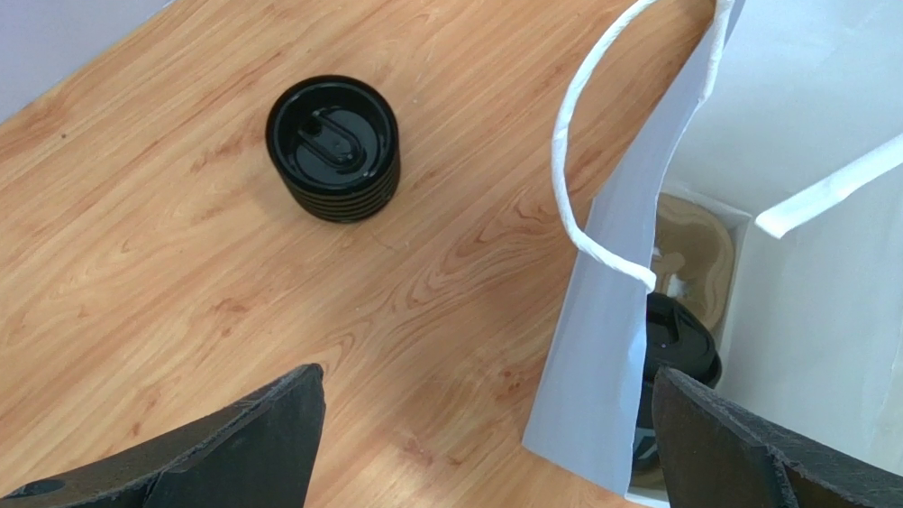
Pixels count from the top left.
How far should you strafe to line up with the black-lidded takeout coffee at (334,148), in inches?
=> 4.5in left.
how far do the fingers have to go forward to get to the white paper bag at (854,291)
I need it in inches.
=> ~4.7in.
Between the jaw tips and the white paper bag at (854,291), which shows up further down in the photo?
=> The jaw tips.
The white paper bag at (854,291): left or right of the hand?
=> Right.
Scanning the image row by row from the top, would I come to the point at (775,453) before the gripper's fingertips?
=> No.
